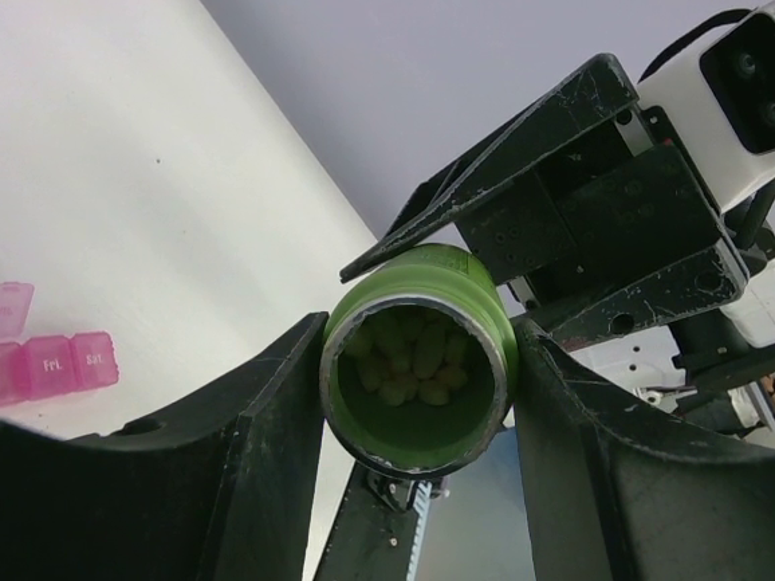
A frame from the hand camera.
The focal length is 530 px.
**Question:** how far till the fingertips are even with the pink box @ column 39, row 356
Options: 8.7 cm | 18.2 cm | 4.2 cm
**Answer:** 8.7 cm

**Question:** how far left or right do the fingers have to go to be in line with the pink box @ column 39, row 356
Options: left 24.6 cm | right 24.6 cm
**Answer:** left 24.6 cm

